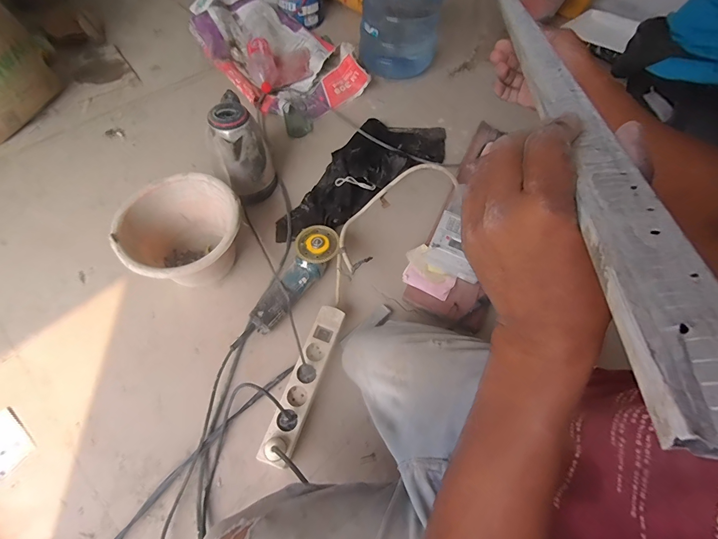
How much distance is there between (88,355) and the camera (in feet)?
2.501

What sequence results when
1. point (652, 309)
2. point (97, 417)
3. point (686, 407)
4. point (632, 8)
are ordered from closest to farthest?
point (686, 407)
point (652, 309)
point (97, 417)
point (632, 8)

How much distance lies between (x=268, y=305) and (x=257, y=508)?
406 millimetres

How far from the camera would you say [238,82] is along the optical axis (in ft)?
3.809

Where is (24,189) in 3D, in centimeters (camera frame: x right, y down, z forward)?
(-86.5, -20.6, 94.9)

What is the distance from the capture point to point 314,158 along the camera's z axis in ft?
3.657

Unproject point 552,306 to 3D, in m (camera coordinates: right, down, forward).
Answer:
(0.103, 0.020, 0.195)

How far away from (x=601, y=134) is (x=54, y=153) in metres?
1.281

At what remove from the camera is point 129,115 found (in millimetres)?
1115

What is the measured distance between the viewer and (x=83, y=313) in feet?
2.630

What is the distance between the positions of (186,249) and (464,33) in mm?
1257

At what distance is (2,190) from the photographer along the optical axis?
0.945 metres

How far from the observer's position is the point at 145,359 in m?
0.774

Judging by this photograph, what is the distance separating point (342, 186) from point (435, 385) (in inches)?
24.92

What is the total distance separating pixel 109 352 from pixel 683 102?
1.432 metres

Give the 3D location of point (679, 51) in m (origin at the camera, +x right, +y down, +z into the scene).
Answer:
(0.751, -0.510, 0.860)

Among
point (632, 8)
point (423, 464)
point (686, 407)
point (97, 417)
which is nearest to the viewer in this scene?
point (686, 407)

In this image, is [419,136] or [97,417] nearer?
[97,417]

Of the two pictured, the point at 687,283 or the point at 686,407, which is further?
the point at 687,283

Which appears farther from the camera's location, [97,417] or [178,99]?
[178,99]

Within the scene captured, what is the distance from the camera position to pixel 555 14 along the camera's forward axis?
1.422 metres

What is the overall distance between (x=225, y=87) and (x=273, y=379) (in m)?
0.948

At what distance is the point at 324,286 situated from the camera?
0.848 metres
